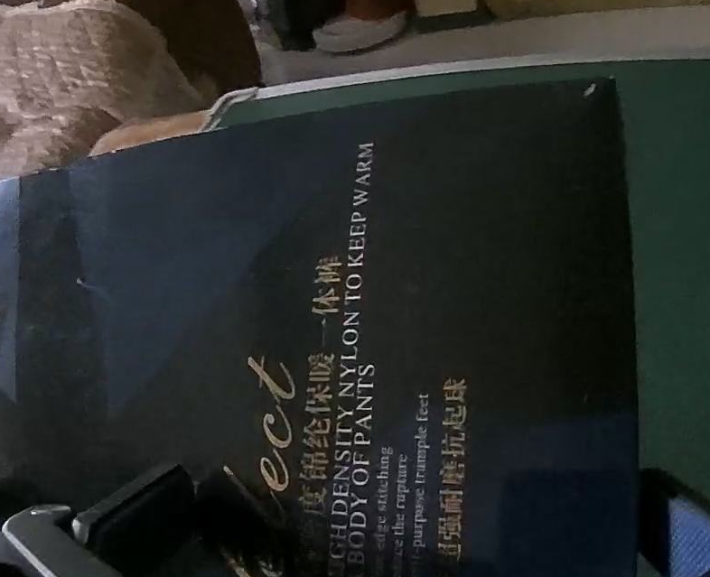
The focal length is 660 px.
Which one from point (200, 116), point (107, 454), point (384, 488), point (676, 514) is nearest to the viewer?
point (676, 514)

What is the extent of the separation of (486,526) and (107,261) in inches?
4.32

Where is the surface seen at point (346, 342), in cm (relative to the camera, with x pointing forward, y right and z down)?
(13.2, -0.2, 1.1)

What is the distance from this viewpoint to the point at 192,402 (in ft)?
0.46

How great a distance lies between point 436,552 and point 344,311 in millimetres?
50

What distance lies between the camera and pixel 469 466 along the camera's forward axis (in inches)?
4.62

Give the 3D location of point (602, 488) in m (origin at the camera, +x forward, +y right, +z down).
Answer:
(0.109, 0.043, 0.035)

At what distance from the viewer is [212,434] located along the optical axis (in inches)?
5.40

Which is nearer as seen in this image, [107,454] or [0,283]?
[107,454]

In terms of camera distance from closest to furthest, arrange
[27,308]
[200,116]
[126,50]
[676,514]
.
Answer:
[676,514], [27,308], [200,116], [126,50]

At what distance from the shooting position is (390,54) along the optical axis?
66.74 inches

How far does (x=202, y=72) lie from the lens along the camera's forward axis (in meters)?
1.33

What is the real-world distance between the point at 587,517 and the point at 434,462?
30 millimetres

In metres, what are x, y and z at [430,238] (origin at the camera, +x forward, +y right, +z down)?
(0.133, 0.015, -0.010)

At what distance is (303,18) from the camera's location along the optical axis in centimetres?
180.7

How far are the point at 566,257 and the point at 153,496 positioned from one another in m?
0.09

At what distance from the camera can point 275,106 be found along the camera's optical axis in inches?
25.06

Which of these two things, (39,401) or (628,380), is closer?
(628,380)

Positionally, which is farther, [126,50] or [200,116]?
[126,50]

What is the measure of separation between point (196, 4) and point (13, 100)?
42.2 centimetres

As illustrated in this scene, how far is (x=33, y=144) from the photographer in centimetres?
106.4

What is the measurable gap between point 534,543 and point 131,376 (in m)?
0.10

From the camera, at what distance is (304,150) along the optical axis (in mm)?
149
